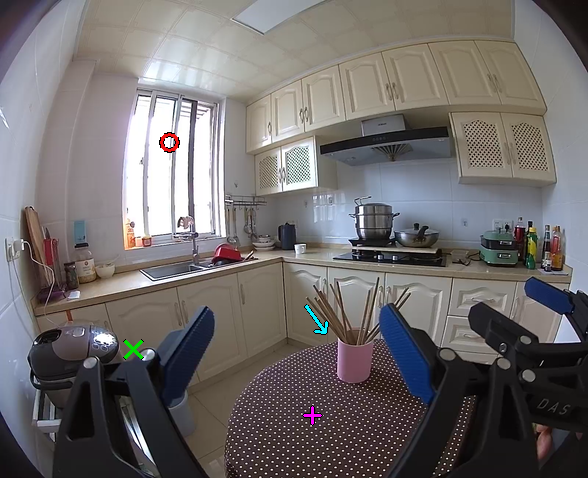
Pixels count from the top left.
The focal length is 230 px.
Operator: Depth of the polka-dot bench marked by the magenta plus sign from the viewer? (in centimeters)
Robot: ~38 centimeters
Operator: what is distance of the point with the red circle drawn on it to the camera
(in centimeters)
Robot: ~176 centimeters
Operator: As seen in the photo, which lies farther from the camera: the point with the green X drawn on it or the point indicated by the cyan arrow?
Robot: The point indicated by the cyan arrow
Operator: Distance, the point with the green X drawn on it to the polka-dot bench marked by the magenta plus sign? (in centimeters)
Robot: ~123 centimeters
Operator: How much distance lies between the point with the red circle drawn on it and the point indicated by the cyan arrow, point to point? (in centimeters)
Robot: ~223 centimeters
